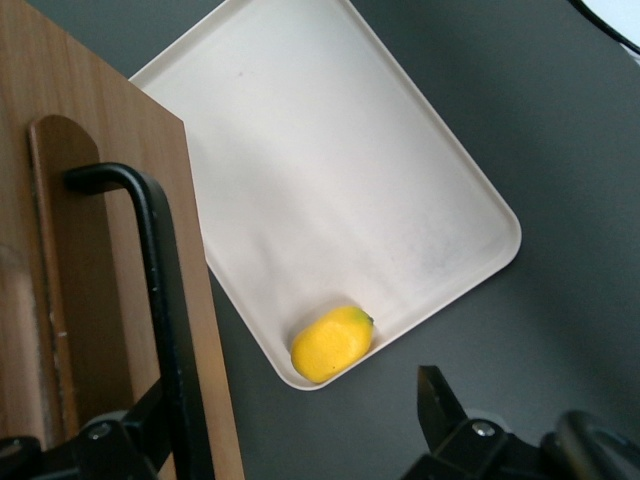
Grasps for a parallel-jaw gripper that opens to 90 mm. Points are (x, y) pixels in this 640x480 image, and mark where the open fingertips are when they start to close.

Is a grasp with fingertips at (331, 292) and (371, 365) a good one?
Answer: Yes

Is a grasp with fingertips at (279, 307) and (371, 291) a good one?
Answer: No

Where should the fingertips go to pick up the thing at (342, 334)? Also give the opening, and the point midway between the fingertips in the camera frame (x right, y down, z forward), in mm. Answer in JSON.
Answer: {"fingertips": [[313, 307], [355, 371]], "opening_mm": 71, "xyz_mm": [9, 93, 363]}

